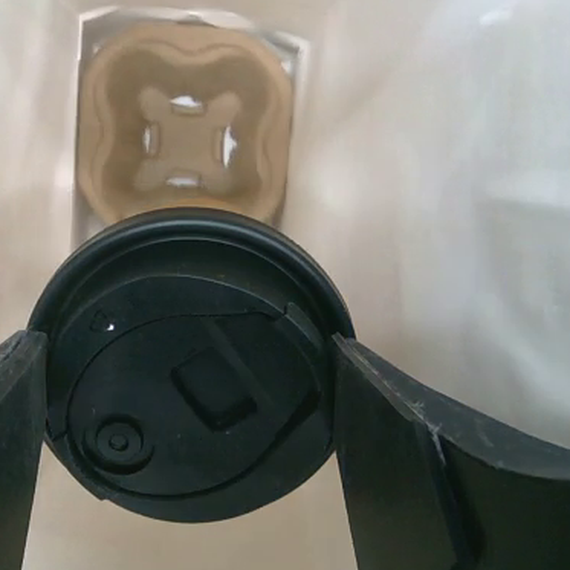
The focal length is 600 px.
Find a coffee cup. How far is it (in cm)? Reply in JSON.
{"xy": [190, 391], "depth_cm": 14.4}
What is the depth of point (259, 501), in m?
0.153
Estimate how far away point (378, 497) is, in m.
0.102
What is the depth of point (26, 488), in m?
0.118
